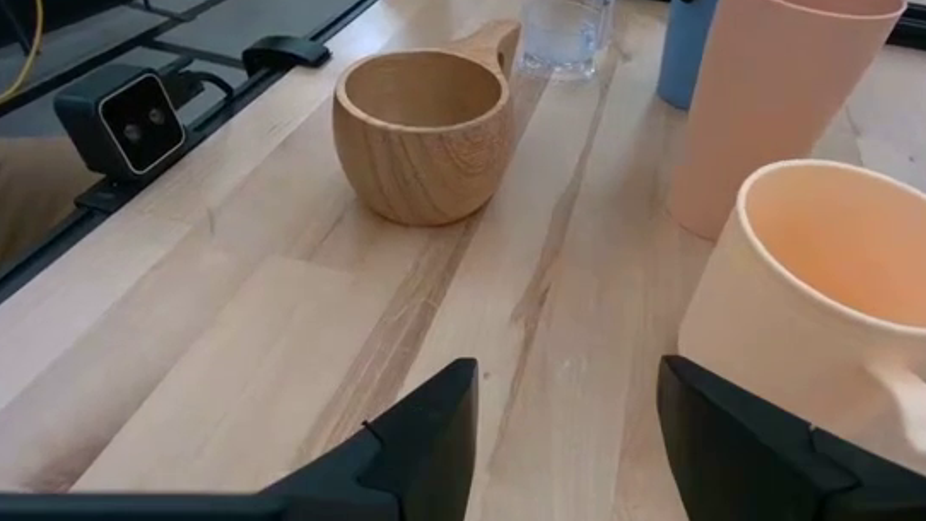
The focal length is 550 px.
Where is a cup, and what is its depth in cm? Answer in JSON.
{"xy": [802, 24], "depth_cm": 22.1}
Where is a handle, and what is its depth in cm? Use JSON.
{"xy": [918, 407], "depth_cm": 15.2}
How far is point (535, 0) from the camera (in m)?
0.400
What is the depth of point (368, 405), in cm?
22.5
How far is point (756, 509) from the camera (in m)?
0.070
